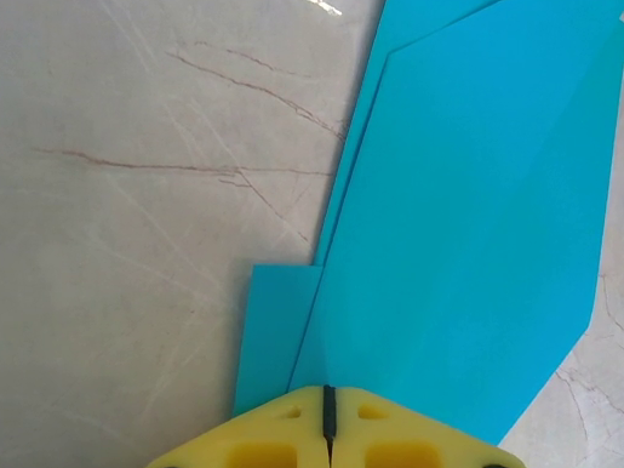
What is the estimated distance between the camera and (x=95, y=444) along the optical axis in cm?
7.3

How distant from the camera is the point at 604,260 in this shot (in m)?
0.153

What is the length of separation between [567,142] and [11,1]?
133 millimetres

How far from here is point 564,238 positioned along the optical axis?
13.7 centimetres

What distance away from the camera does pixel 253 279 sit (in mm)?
84

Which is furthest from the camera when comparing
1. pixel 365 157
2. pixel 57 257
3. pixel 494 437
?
pixel 494 437

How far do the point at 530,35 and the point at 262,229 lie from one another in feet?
0.288

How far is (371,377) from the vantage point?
0.100 m

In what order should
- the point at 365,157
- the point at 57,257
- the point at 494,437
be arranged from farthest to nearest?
the point at 494,437 → the point at 365,157 → the point at 57,257

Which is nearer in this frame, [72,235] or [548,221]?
[72,235]

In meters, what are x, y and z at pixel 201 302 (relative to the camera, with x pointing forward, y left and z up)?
(0.080, 0.018, -0.011)

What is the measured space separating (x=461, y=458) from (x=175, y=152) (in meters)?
0.061

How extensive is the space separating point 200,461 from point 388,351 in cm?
4.9

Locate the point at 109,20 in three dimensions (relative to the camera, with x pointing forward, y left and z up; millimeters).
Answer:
(68, 29, 30)

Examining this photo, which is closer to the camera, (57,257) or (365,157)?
(57,257)

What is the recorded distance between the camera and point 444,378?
11.3 cm

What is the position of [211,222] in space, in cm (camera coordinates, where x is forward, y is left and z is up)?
(7.9, 1.7, 0.2)

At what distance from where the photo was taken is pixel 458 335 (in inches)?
4.50

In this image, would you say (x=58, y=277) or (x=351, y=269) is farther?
(x=351, y=269)

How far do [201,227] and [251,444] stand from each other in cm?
3.4

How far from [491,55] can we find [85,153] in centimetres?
9.1

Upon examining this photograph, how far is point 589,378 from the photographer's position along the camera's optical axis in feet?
0.511

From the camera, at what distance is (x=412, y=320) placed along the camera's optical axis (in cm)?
10.5
